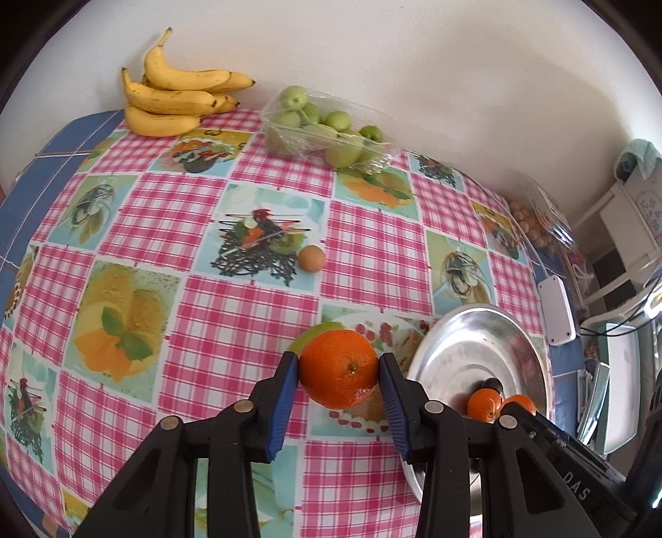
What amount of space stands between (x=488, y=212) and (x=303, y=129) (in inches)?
14.04

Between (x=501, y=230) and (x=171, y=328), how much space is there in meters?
0.50

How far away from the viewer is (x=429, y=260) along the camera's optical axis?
29.0 centimetres

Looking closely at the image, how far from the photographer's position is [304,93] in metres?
0.28

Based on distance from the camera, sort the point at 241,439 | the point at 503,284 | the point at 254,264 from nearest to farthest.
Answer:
the point at 241,439 → the point at 254,264 → the point at 503,284

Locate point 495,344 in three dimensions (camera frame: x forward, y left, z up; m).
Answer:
(0.262, -0.196, -0.064)

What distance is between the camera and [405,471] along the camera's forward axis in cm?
15.3

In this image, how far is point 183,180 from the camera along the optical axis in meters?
0.24

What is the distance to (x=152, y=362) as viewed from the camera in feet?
0.54

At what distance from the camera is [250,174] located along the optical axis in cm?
26.9

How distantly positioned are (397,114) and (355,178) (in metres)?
0.17

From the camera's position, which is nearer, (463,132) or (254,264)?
(254,264)

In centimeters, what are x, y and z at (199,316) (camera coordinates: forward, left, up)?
(19.3, 11.5, -2.1)

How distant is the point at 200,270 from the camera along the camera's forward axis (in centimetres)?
21.0

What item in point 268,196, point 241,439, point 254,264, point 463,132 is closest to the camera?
point 241,439

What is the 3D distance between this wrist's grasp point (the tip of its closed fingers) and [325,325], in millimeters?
65

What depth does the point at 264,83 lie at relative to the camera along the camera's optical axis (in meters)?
0.30

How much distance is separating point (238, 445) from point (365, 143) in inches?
12.48

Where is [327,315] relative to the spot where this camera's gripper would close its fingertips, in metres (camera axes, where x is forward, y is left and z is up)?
(0.096, 0.007, 0.013)

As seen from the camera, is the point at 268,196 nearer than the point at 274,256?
No

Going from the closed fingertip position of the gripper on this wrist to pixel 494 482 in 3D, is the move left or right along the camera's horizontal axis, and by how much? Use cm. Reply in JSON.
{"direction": "right", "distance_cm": 4.7}

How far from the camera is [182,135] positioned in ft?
0.92

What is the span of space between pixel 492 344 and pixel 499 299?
0.08 metres

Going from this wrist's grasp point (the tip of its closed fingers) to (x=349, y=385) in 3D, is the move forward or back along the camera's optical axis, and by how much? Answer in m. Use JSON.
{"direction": "back", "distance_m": 0.021}

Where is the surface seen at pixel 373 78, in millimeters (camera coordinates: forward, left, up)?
(296, -61, 340)

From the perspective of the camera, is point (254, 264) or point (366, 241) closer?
point (254, 264)

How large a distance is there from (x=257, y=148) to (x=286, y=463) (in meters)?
0.36
